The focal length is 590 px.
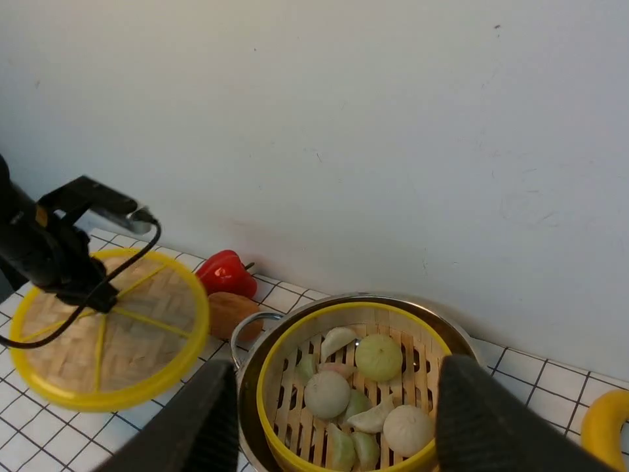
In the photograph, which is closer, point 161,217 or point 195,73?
point 195,73

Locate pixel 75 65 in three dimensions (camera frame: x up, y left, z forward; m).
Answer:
(0.233, 0.326, 0.820)

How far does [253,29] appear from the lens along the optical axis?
63.8 centimetres

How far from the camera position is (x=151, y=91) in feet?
2.552

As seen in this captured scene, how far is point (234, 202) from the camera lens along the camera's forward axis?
83.3 centimetres

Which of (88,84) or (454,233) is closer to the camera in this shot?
(454,233)

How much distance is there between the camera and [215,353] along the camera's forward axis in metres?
0.800

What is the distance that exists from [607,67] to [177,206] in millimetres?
621

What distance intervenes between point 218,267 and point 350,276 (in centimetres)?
19.0

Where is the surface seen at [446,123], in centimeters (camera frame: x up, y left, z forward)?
(11.2, -13.2, 59.5)

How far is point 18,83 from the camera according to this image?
0.915m

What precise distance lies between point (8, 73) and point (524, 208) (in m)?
0.772

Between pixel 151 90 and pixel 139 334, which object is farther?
pixel 151 90

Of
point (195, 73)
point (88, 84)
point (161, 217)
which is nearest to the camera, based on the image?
point (195, 73)

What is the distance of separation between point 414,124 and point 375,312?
23.0cm

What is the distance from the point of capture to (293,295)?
864 mm

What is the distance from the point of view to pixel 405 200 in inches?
26.83

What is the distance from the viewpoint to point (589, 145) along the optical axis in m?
0.540

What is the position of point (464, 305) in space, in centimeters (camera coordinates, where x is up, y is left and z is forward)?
(-8.6, -18.7, 73.6)

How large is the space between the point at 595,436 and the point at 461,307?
208 mm

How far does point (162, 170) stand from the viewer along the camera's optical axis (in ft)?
2.861

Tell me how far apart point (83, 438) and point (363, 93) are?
0.529 m

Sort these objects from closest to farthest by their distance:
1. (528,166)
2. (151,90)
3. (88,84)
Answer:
(528,166)
(151,90)
(88,84)
